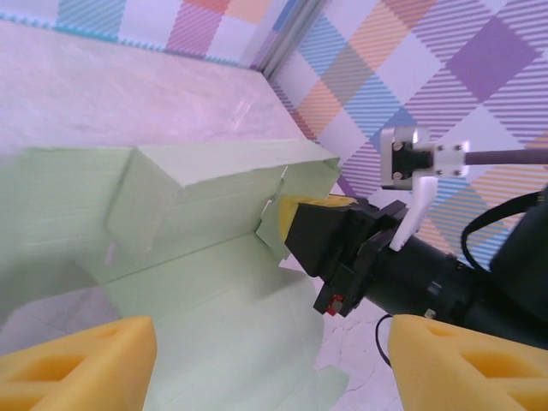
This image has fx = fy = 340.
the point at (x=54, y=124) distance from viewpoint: 15 in
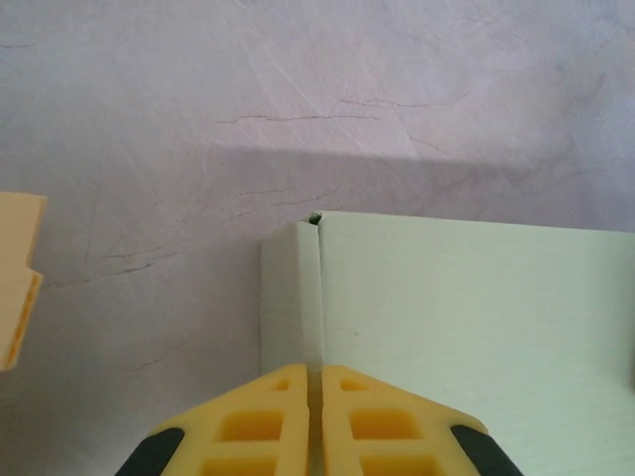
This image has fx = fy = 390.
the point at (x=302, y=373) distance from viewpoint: 3 in
